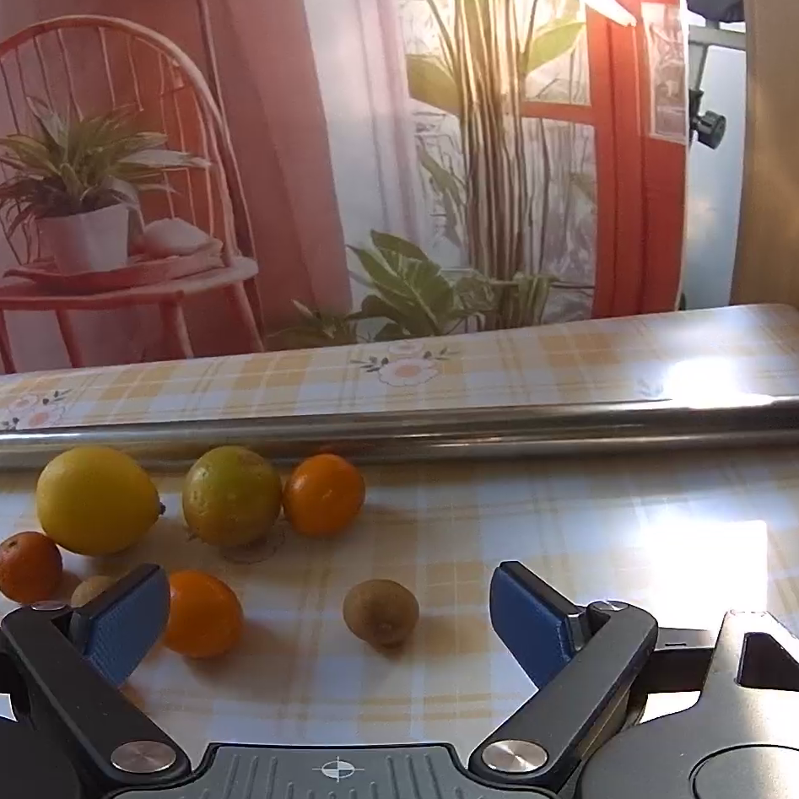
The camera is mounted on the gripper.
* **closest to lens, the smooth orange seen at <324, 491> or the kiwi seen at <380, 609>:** the kiwi
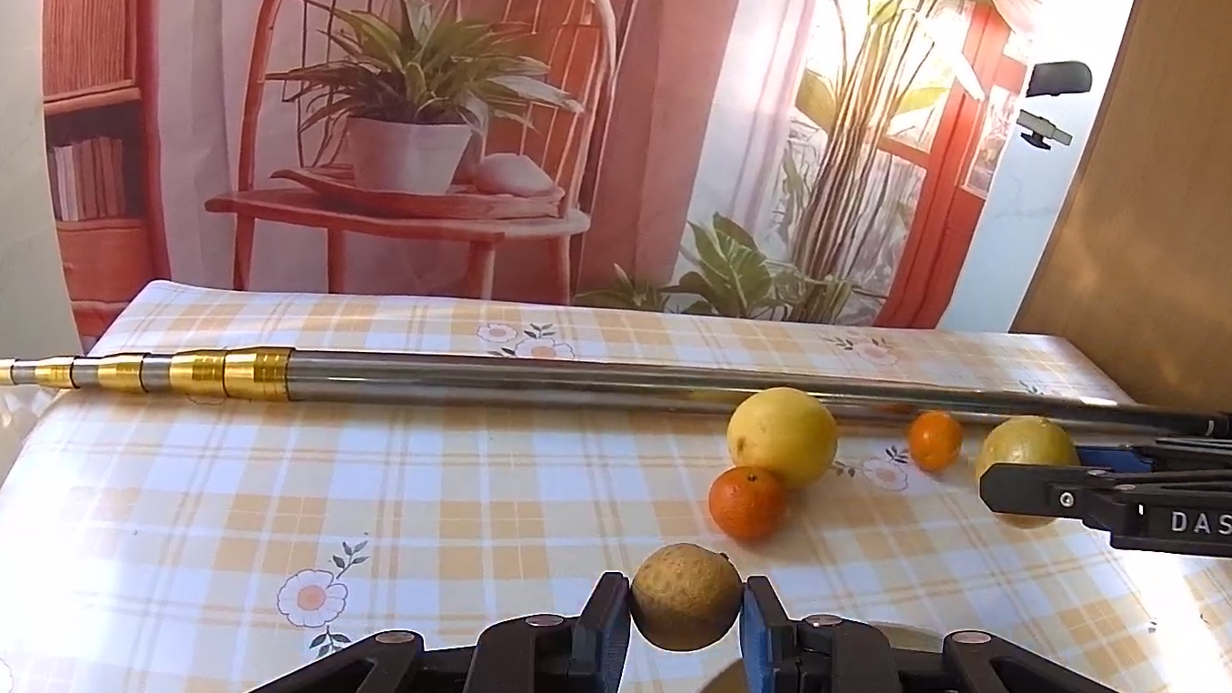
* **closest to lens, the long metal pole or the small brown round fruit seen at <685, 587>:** the small brown round fruit
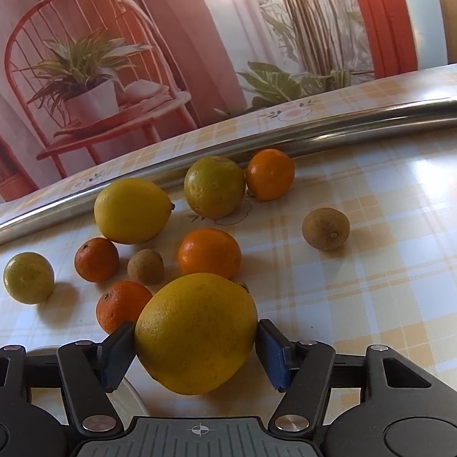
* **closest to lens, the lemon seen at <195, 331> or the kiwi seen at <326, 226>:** the lemon
